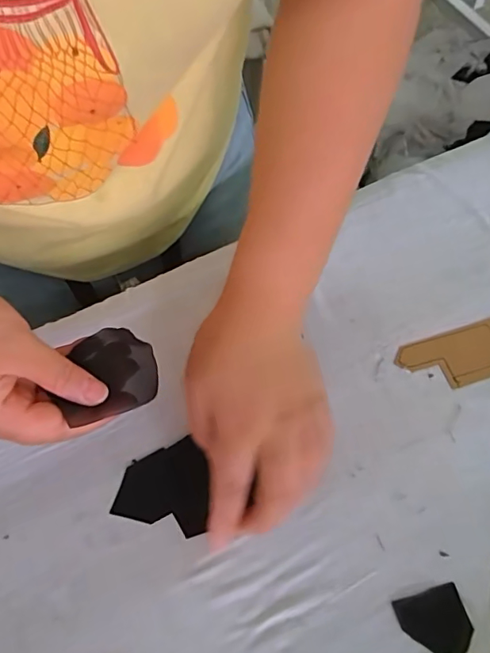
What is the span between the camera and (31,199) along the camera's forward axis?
0.925ft

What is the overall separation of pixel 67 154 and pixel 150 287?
0.478ft

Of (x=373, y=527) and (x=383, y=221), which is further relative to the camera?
(x=383, y=221)

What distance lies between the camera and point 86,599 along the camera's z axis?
281mm

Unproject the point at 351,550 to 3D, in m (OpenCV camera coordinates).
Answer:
(0.064, 0.134, 0.291)

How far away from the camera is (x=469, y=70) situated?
1046mm

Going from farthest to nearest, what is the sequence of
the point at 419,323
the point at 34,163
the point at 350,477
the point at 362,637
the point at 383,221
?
the point at 383,221 → the point at 419,323 → the point at 350,477 → the point at 362,637 → the point at 34,163

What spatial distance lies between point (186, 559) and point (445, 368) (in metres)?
0.213

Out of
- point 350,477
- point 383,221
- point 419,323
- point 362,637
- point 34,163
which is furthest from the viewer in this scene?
point 383,221

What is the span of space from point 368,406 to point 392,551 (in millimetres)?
90

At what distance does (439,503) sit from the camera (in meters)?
0.305

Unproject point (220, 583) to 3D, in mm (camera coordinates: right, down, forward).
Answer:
(-14, 152, 285)

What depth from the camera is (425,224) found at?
15.69 inches

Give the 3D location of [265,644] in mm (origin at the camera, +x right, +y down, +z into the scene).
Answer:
(11, 179, 272)

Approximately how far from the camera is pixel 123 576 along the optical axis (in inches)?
11.29

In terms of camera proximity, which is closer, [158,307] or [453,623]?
[453,623]

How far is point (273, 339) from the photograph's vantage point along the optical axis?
270 millimetres

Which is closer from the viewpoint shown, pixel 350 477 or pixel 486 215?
pixel 350 477

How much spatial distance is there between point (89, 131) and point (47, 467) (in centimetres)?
20.9

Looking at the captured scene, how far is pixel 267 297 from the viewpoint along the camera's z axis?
27.3cm

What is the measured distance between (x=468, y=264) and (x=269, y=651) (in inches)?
11.85

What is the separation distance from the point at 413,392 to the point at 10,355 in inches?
9.96

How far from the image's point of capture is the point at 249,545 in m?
0.292
